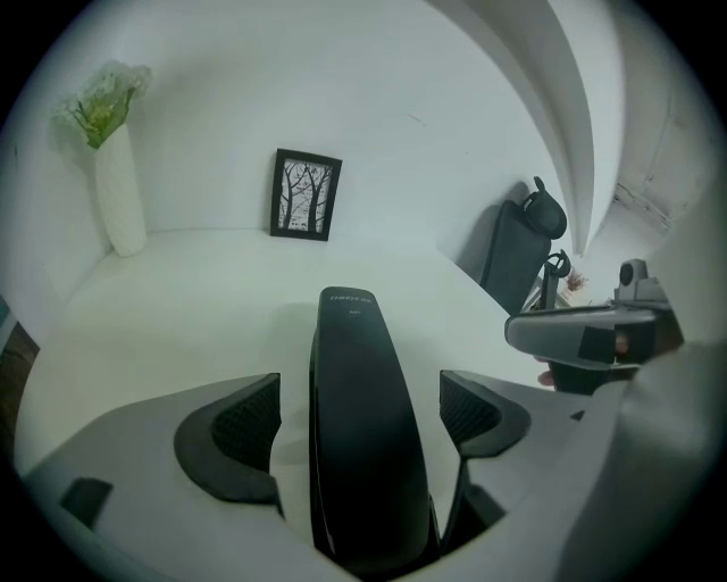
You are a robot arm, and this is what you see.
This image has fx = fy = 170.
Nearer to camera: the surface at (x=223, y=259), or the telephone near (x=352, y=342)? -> The telephone near (x=352, y=342)
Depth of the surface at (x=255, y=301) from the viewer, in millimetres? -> Approximately 177 millimetres
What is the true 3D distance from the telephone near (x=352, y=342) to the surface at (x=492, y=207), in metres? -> Approximately 0.668 metres
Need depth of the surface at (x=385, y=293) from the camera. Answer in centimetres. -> Approximately 26.0 centimetres
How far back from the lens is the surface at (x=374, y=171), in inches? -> Approximately 11.9 inches
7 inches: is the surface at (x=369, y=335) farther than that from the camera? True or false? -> False
